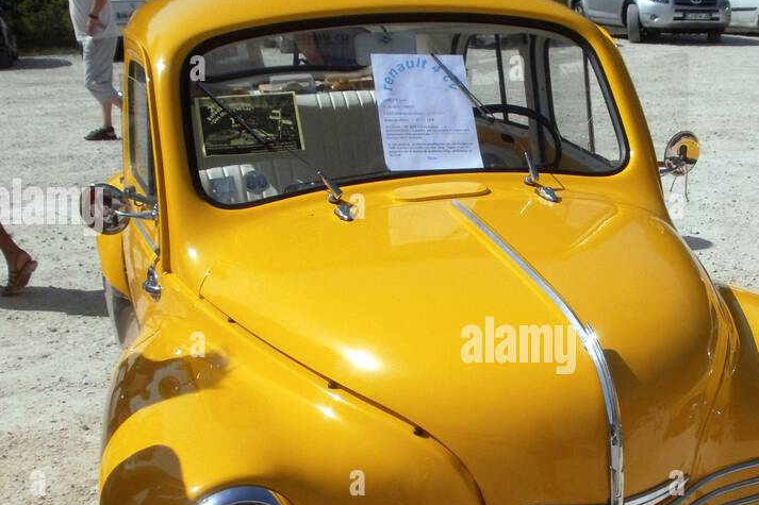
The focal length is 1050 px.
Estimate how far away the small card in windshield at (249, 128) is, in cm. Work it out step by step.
Opposite edges: (201, 95), (300, 154)
Real size ≈ 37.3 cm
Size in pixels = √((300 - 201)² + (154 - 95)²) = 115 px
Depth = focal length · real size / size in pixels = 1050 · 37.3 / 115 = 340.6 cm
